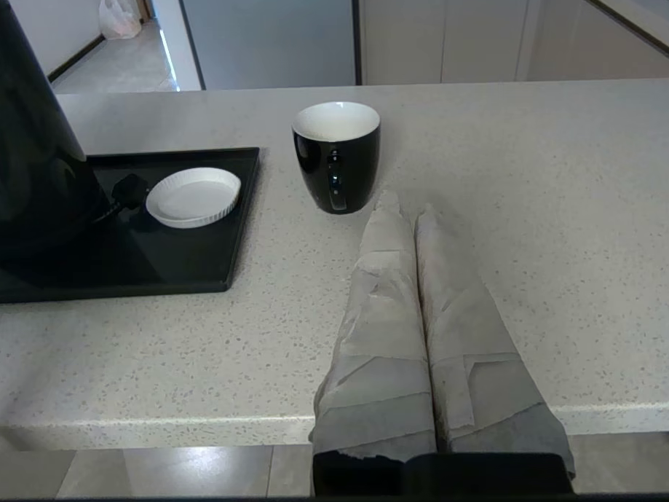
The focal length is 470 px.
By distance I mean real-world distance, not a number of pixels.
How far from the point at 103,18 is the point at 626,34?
388.4 cm

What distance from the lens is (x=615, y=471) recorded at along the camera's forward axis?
1.01m

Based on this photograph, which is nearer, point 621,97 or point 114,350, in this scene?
point 114,350

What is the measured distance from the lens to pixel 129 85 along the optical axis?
10.300 ft

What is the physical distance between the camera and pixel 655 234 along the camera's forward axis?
44.8 centimetres

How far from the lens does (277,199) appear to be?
1.765 ft

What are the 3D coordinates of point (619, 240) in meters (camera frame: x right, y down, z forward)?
(0.286, -0.011, 0.446)

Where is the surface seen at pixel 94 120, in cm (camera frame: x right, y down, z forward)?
(-35.5, -19.3, 72.6)

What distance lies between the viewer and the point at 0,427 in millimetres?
347

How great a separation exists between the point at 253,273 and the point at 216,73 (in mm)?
1661

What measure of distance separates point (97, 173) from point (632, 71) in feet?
4.03

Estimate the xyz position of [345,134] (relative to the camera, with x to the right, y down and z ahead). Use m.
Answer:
(0.013, -0.126, 0.511)

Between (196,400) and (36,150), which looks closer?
(196,400)

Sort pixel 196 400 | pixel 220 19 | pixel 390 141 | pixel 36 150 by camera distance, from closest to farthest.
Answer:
1. pixel 196 400
2. pixel 36 150
3. pixel 390 141
4. pixel 220 19

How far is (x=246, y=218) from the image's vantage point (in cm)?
51.3

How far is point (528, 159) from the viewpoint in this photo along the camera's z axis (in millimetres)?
568

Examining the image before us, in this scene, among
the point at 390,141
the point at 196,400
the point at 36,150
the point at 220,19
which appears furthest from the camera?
the point at 220,19

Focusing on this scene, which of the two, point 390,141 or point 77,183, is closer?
point 77,183

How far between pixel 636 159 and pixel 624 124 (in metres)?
0.10

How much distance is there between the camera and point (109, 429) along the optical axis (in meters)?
0.34

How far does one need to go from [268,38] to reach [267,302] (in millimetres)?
1622

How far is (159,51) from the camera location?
3.56 m

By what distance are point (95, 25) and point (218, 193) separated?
3970mm
